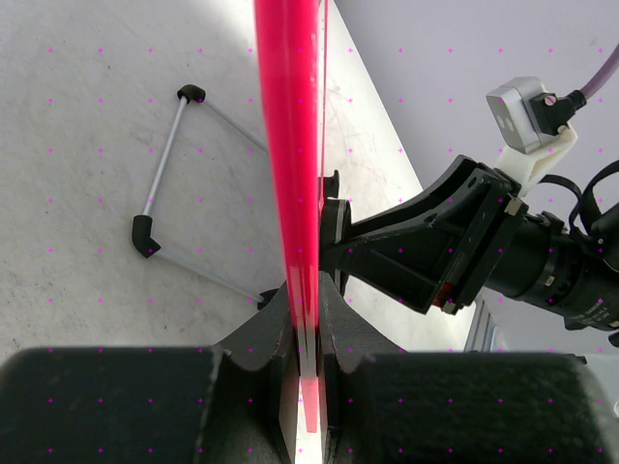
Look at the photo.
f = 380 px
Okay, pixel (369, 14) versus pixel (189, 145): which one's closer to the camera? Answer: pixel (189, 145)
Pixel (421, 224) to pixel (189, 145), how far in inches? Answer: roughly 7.1 inches
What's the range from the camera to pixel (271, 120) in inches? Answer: roughly 2.2 inches
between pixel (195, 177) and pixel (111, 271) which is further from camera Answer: pixel (195, 177)
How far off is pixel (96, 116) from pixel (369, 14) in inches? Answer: roughly 27.9 inches
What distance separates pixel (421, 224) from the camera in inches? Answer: roughly 9.7 inches
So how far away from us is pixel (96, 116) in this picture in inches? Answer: roughly 9.2 inches
